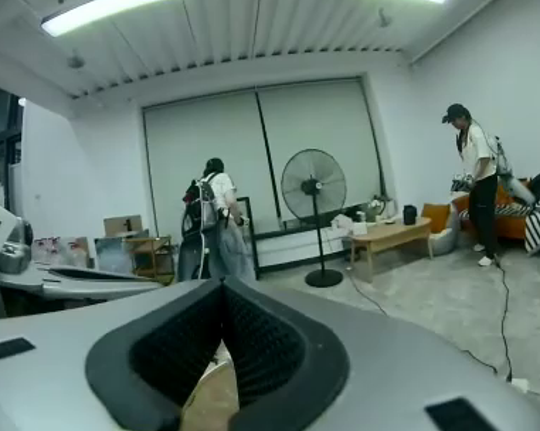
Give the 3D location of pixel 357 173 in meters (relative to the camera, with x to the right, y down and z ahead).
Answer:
(1.275, -0.564, 3.043)

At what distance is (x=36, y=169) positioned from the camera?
2046 millimetres

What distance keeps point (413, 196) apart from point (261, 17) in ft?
9.994

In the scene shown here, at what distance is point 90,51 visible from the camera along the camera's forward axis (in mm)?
1286

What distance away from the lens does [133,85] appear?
2.127m

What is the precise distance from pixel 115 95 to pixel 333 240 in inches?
138.61

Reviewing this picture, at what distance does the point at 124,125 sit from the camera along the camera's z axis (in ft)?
7.353

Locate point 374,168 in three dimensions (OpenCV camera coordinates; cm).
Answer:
(157.1, -65.0, 308.9)

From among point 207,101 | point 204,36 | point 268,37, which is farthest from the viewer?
point 207,101

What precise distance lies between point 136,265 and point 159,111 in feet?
6.717

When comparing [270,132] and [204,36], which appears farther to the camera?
[270,132]

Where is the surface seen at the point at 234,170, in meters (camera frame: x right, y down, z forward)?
(-0.451, -0.575, 2.716)

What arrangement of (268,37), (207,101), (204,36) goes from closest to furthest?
(204,36) → (268,37) → (207,101)

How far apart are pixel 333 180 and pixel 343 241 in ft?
3.210

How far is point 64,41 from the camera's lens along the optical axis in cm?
100.3

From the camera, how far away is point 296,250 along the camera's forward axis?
2774 millimetres

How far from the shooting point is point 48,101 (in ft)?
5.057

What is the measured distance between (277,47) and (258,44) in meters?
0.276

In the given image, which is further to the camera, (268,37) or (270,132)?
(270,132)

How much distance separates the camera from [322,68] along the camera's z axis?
8.395ft

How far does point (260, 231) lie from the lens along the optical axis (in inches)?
112.77

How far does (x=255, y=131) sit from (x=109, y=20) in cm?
211.2
